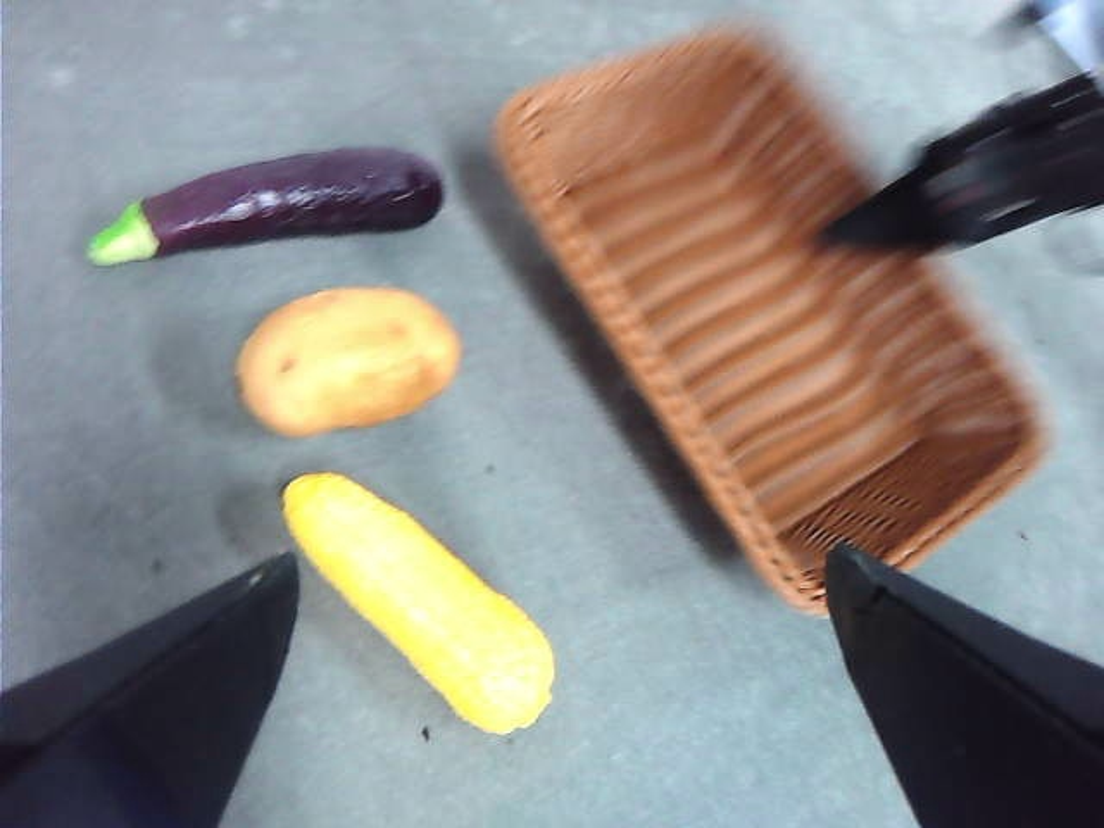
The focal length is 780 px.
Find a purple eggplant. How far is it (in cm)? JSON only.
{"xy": [338, 190], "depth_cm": 38.6}
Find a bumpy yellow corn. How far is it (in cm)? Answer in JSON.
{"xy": [466, 637], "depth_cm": 29.8}
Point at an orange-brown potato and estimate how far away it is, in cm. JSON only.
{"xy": [347, 357], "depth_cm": 32.2}
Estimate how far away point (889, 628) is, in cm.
11.0
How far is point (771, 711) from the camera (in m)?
0.376
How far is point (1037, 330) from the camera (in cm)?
60.7
